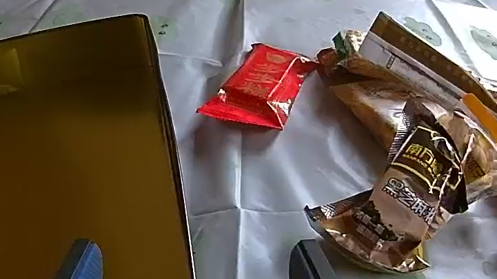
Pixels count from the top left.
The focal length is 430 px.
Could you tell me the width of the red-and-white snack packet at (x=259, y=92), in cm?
5.2 cm

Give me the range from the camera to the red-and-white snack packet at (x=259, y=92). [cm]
31.3 cm

